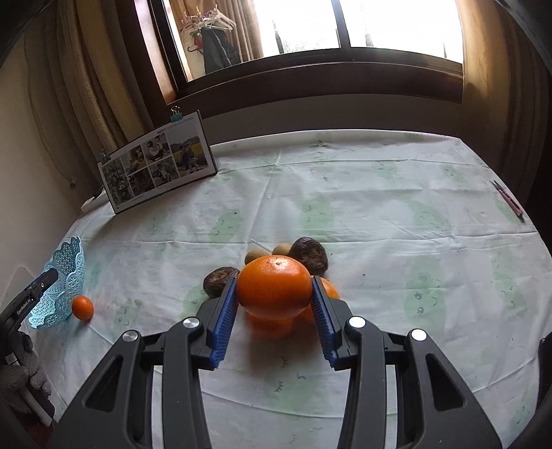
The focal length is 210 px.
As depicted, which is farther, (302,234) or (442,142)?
(442,142)

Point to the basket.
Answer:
(69, 276)

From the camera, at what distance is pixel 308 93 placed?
60.9 cm

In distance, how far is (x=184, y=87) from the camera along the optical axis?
741 mm

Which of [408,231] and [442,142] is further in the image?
[442,142]

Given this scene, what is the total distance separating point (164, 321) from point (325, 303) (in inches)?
7.63

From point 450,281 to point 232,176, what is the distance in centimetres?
38.5

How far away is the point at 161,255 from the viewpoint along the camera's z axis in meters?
0.278

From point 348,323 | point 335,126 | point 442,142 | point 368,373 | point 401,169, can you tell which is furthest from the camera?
point 335,126

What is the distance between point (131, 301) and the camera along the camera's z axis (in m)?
0.223

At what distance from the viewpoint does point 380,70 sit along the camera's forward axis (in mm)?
488

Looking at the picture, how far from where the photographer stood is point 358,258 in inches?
8.12

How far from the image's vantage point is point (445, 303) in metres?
0.141

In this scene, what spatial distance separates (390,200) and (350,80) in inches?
21.22

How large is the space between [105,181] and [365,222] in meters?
0.562

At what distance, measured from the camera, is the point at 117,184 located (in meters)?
0.401

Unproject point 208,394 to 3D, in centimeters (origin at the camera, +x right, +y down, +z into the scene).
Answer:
(-5.7, 14.4, 13.5)

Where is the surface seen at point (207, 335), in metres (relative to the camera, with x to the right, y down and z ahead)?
(-0.025, 0.041, 0.070)
